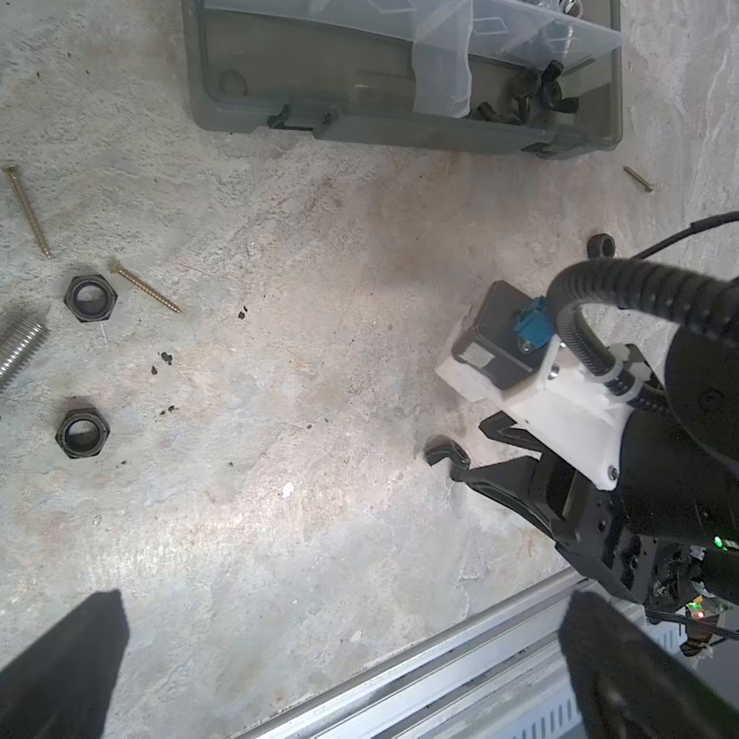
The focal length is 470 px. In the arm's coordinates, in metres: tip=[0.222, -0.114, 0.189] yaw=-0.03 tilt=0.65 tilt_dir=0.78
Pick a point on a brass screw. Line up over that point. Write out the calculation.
Brass screw: pixel (117, 268)
Where the gripper would land: (181, 443)
Gap right in the picture ≈ -0.032 m
Gap up in the picture ≈ 0.086 m
Picture right, in the arm's axes = (cos(yaw), sin(yaw)) = (cos(-0.03), sin(-0.03)) = (1.000, -0.030)
Picture up, in the arm's axes = (-sin(yaw), cos(yaw)) = (0.030, 1.000)
Move = gap right × picture right + gap up × picture up = -0.032 × (1.000, -0.030) + 0.086 × (0.030, 1.000) = (-0.029, 0.087) m
Target = tip + move = (0.222, -0.114) + (-0.029, 0.087) = (0.193, -0.027) m
Length of the move = √((-0.029)² + 0.087²) = 0.092 m
Lined up before moving (within 0.02 m)? 0.092 ≥ 0.02, so no
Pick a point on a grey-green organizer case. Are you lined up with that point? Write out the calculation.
Grey-green organizer case: pixel (276, 72)
Where the gripper would land: (181, 443)
Gap right in the picture ≈ 0.051 m
Gap up in the picture ≈ 0.196 m
Picture right, in the arm's axes = (cos(yaw), sin(yaw)) = (cos(-0.03), sin(-0.03)) = (1.000, -0.030)
Picture up, in the arm's axes = (-sin(yaw), cos(yaw)) = (0.030, 1.000)
Move = gap right × picture right + gap up × picture up = 0.051 × (1.000, -0.030) + 0.196 × (0.030, 1.000) = (0.057, 0.194) m
Target = tip + move = (0.222, -0.114) + (0.057, 0.194) = (0.279, 0.080) m
Length of the move = √(0.057² + 0.194²) = 0.202 m
Lined up (within 0.02 m)? 0.202 ≥ 0.02, so no
